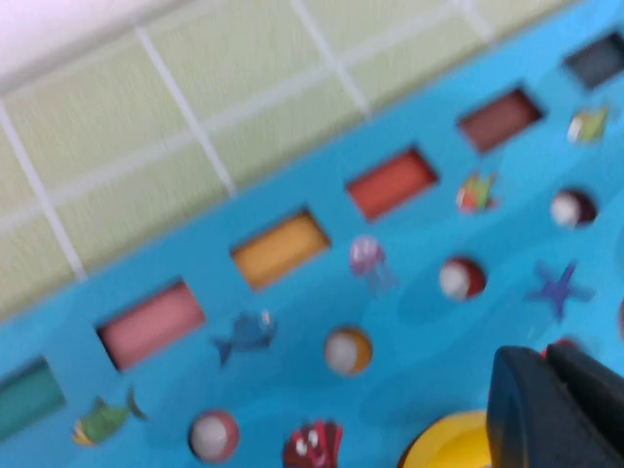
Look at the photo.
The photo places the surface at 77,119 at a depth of 17.9 cm.
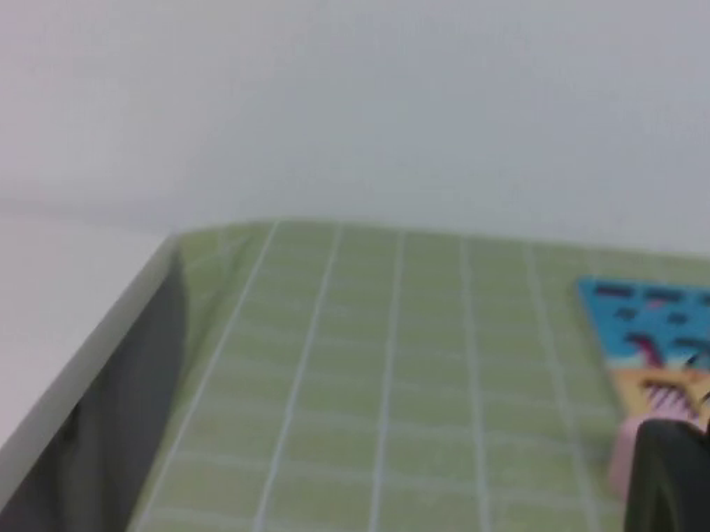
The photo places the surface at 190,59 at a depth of 65.4 cm.
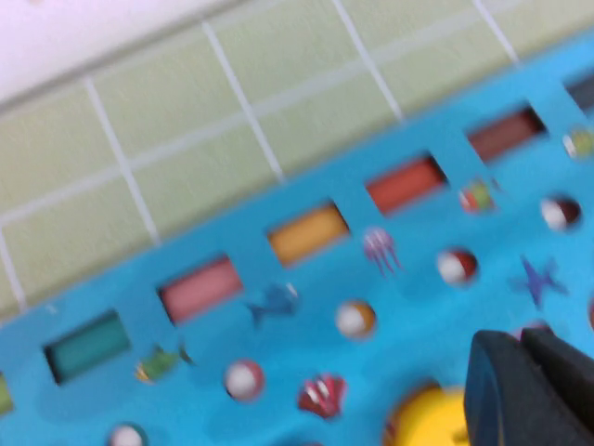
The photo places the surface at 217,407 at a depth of 17.1 cm.
